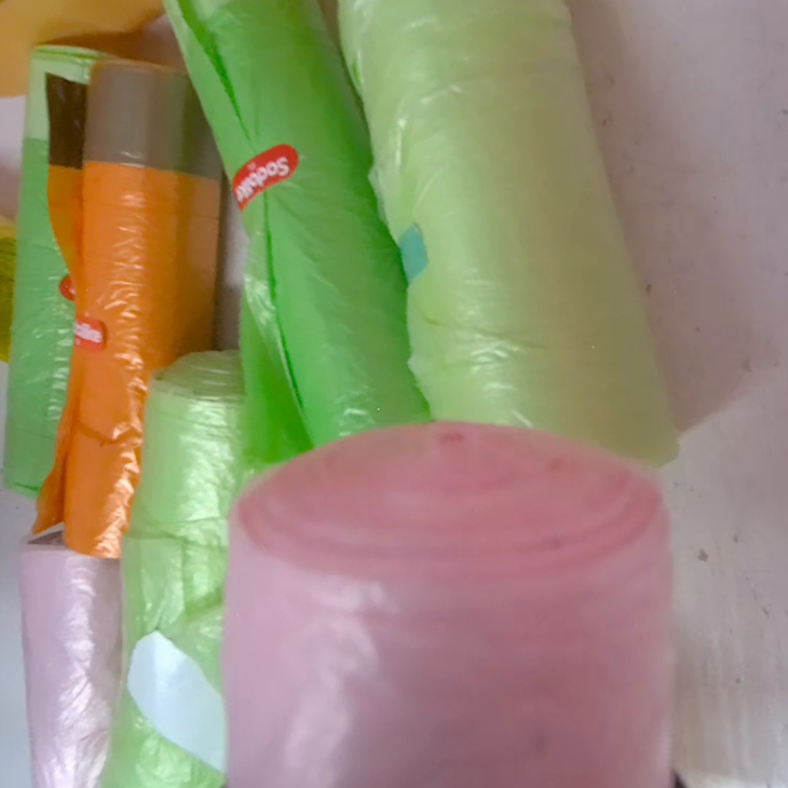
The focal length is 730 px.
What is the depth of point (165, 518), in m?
0.211
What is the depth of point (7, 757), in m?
0.350
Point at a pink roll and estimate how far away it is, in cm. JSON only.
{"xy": [396, 746], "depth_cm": 5.7}
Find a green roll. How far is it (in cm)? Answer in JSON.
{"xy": [526, 310], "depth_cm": 15.2}
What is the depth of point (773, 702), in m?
0.168
